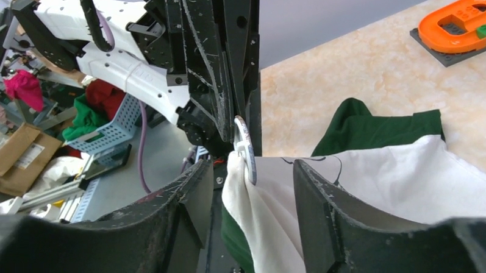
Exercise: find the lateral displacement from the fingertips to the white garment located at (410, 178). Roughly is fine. 8 inches to the right.
